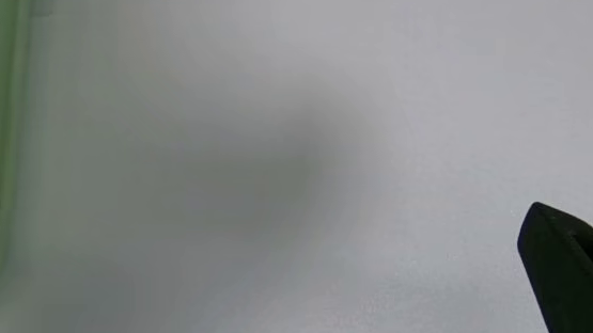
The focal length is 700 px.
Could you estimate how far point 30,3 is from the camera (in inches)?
8.95

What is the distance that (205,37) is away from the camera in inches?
9.22

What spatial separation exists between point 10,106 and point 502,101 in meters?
0.162

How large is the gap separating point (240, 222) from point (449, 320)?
0.250 feet

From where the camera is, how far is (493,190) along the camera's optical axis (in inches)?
9.44

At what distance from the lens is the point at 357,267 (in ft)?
0.764

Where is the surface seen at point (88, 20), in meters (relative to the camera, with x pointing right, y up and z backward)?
(-0.070, 0.048, -0.231)

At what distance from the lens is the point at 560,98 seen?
0.803 ft

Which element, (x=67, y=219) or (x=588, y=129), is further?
(x=588, y=129)

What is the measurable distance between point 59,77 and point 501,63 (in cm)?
14.5

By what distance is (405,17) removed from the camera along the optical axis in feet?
0.793

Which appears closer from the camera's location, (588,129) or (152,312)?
(152,312)

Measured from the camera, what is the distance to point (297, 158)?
0.234 m

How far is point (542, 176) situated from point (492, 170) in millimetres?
16

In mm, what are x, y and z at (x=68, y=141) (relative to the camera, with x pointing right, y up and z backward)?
(-76, 9, -226)

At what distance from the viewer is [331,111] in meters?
0.236

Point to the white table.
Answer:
(357,188)
